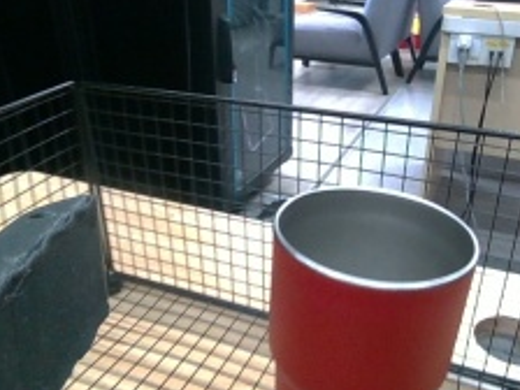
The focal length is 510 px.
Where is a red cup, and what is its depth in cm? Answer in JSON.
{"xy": [370, 333], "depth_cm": 18.1}
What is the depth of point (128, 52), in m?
1.380
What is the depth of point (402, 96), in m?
3.185
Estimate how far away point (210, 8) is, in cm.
133.1
